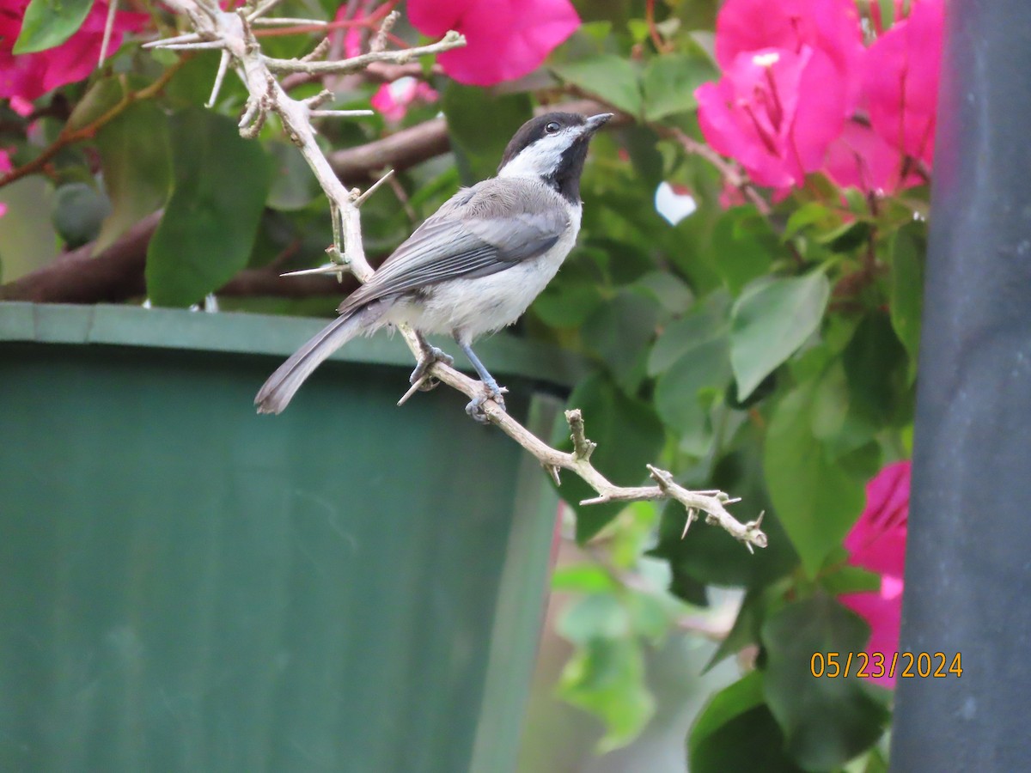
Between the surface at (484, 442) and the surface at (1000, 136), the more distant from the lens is the surface at (484, 442).
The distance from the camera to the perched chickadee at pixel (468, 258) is 44.4 centimetres.
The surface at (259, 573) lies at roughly 37.4 centimetres from the camera.
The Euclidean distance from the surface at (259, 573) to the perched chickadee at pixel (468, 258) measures 10.9 centimetres.
